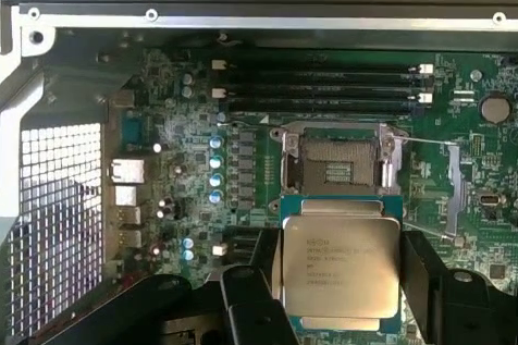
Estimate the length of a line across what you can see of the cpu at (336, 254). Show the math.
Actual span ≈ 4.3 cm
Edges: (335, 330), (337, 199)
Apparent span = sqrt((337 - 335)^2 + (330 - 199)^2) = 131 px
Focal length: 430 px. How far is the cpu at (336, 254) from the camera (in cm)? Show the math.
Depth = focal length * actual span / apparent span = 430 * 4.3 / 131 = 14.1 cm
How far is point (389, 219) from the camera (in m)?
0.143
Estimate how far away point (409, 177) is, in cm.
32.3
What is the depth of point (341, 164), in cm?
32.4
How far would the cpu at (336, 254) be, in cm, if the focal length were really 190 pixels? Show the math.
Depth = focal length * actual span / apparent span = 190 * 4.3 / 131 = 6.2 cm
